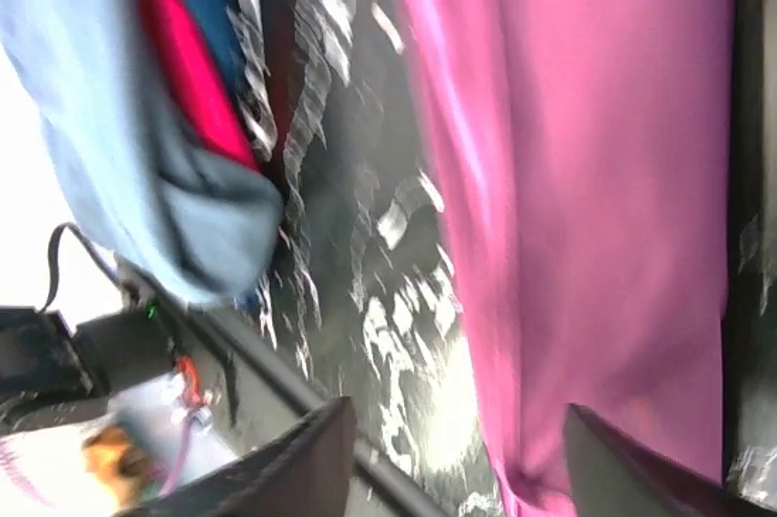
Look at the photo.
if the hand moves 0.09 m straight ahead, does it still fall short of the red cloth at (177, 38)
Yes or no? Yes
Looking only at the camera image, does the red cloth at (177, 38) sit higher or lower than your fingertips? Higher
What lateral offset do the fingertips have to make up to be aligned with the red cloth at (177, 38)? 12.4 cm to the left
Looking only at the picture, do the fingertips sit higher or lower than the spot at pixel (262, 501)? Higher
